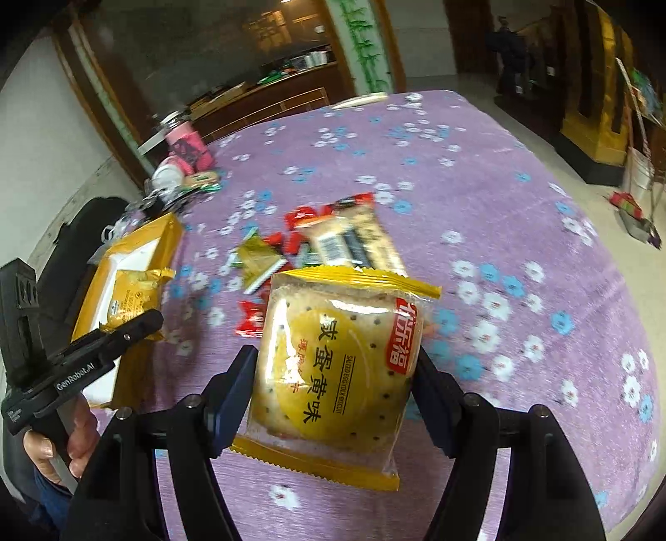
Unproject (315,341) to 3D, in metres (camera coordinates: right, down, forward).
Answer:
(-0.007, 0.024, 0.101)

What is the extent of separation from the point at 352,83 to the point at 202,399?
1302 mm

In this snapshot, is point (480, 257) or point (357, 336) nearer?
point (357, 336)

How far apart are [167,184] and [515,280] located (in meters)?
0.684

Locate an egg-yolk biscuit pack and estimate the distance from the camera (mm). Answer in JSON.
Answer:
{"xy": [337, 371], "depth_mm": 97}

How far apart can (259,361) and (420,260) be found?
0.566ft

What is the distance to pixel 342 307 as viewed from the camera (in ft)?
0.340

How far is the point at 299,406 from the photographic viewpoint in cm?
9.4

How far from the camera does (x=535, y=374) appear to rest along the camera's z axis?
0.131 metres

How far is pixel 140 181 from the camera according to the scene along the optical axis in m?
1.307

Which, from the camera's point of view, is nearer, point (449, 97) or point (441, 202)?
point (441, 202)

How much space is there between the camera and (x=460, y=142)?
0.320 m

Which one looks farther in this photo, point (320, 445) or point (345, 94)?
point (345, 94)

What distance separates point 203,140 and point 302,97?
1.848 ft

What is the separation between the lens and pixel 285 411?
94mm

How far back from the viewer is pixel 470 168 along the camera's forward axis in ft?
0.911

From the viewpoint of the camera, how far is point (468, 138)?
0.321m

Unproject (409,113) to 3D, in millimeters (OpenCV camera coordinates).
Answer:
(157, -340, 422)
